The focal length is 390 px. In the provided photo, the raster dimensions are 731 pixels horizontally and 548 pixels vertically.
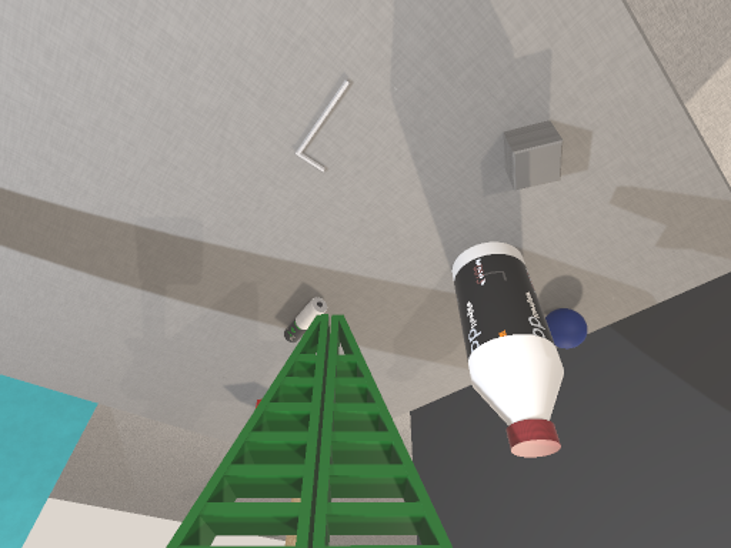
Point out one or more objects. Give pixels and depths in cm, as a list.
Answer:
- hex key (317, 126): 26.2 cm
- ball (567, 327): 36.9 cm
- bottle (508, 344): 26.5 cm
- block (533, 154): 24.4 cm
- battery (304, 320): 39.4 cm

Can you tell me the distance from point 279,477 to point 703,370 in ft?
2.516

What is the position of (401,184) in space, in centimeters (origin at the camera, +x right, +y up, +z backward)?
(2.8, 6.8, -29.6)

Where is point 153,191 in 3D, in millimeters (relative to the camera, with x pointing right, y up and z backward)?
(-167, 65, -307)

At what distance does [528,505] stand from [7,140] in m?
0.879

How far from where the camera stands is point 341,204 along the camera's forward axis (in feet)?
1.021

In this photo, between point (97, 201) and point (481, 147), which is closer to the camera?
point (481, 147)

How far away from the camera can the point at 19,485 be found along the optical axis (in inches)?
59.47

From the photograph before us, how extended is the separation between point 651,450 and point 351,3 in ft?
2.449

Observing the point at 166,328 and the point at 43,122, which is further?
the point at 166,328

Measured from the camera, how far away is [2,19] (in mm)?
224

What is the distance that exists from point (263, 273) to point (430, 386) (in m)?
0.280

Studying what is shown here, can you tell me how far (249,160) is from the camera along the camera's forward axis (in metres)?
0.285

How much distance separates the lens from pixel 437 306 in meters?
0.399

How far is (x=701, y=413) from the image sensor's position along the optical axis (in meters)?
0.591

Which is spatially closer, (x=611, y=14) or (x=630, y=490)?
(x=611, y=14)

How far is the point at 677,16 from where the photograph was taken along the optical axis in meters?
0.724

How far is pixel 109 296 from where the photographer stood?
0.402 meters
